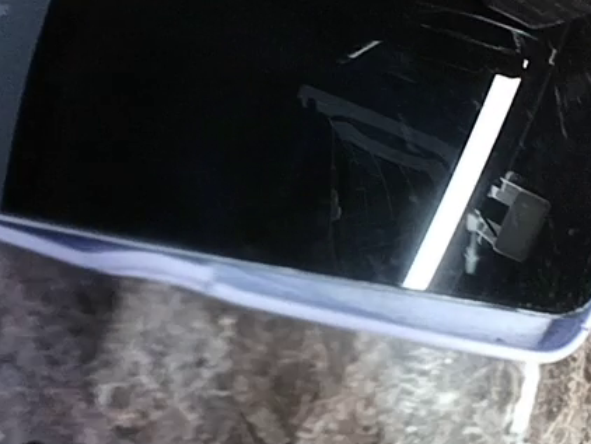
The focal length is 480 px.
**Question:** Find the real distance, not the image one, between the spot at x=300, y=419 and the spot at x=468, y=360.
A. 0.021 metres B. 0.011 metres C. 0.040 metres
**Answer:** C. 0.040 metres

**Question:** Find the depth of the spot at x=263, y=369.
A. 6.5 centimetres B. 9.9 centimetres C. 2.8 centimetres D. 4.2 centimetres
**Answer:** B. 9.9 centimetres

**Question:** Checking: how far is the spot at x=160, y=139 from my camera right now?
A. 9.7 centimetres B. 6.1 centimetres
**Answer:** A. 9.7 centimetres

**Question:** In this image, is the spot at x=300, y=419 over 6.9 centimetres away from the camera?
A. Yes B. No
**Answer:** A. Yes

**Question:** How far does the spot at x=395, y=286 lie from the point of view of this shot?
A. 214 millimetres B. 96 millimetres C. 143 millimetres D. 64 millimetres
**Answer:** B. 96 millimetres

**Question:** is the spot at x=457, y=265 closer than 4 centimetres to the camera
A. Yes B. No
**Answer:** B. No

